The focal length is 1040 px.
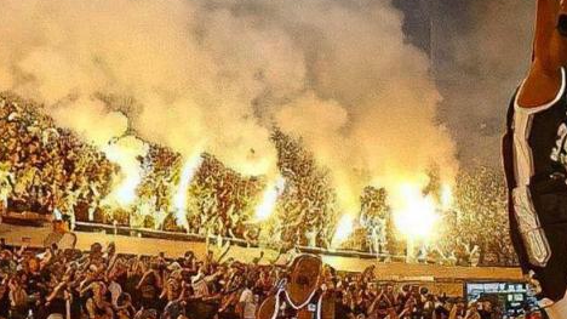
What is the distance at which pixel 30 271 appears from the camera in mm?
14328

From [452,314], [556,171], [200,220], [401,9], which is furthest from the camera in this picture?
[401,9]

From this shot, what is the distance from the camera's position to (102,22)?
20.4m

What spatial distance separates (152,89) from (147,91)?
15 cm

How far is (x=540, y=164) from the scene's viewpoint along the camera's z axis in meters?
3.98

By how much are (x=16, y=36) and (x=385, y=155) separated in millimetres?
10412

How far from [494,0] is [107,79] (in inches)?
506

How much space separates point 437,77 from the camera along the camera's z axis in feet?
90.3

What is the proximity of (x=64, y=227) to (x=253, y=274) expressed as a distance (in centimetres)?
337

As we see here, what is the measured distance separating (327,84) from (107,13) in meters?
6.22

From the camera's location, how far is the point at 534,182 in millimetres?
3968

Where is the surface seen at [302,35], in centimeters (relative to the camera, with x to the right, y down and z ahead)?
(45, -289, 2435)

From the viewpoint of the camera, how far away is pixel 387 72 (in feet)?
85.9

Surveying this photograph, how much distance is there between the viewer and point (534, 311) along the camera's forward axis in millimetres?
20878

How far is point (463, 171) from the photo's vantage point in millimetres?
27899

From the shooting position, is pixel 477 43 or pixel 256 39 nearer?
pixel 256 39

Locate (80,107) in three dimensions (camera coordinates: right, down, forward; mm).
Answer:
(-3712, -954, 19428)

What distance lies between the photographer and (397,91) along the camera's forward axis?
1041 inches

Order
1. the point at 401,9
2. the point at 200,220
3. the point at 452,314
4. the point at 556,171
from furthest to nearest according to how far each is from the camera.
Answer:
the point at 401,9
the point at 200,220
the point at 452,314
the point at 556,171

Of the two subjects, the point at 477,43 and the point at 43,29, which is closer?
the point at 43,29

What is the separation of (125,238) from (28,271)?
5106 millimetres

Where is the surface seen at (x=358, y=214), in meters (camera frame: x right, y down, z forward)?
(1.79, 1.31, 24.86)

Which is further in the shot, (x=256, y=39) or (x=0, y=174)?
(x=256, y=39)
